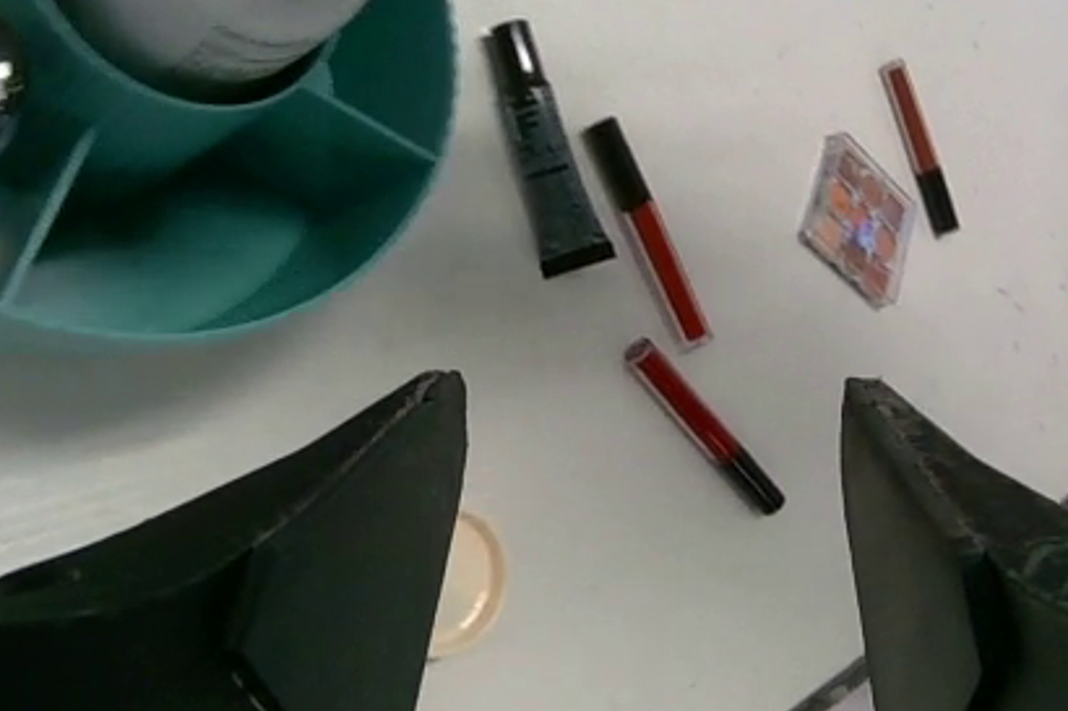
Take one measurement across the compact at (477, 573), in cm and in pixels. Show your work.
Actual size ≈ 4.2 cm
Edges: (461, 650), (488, 523)
Size in the image = √((488 - 461)² + (650 - 523)²) = 130 px
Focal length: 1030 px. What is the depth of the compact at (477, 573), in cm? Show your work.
Distance = focal length · actual size / size in the image = 1030 · 4.2 / 130 = 33.3 cm
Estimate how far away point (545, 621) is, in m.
0.375
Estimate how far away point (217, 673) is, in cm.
7.3
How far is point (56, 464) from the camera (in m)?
0.274
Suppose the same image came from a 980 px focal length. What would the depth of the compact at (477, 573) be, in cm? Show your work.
Distance = focal length · actual size / size in the image = 980 · 4.2 / 130 = 31.7 cm
